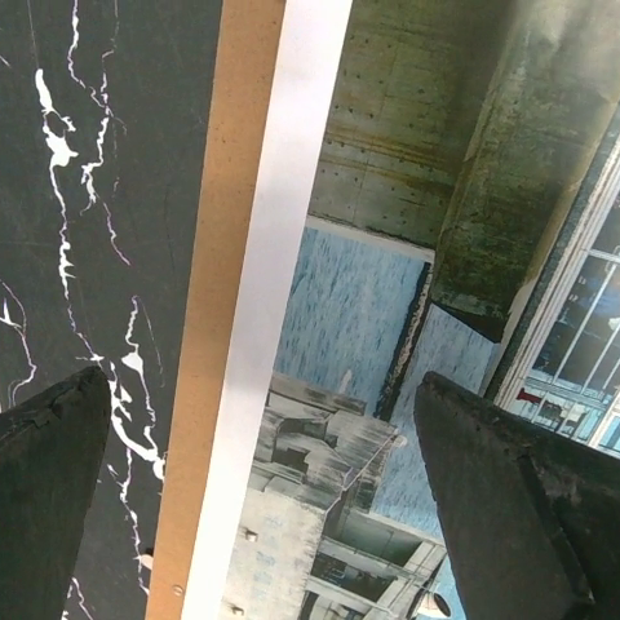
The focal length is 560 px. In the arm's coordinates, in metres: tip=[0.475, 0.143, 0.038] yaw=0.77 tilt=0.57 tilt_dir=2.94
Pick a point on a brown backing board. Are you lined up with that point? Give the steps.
Brown backing board: at (213, 297)
Spot straight below the gripper: (280, 355)
Error right in the image ≈ -0.020 m
Error up in the image ≈ 0.015 m
Image right, in the arm's axes = (cos(yaw), sin(yaw)) = (cos(0.77), sin(0.77)) = (0.718, 0.696)
Image up, in the arm's axes = (-sin(yaw), cos(yaw)) = (-0.696, 0.718)
Move = error right × image right + error up × image up = -0.020 × (0.718, 0.696) + 0.015 × (-0.696, 0.718) = (-0.025, -0.003) m
Target = tip + move = (0.475, 0.143) + (-0.025, -0.003) = (0.450, 0.140) m
Distance to move = √((-0.025)² + (-0.003)²) = 0.025 m
Lined up (within 0.02 m)? 0.025 ≥ 0.02, so no
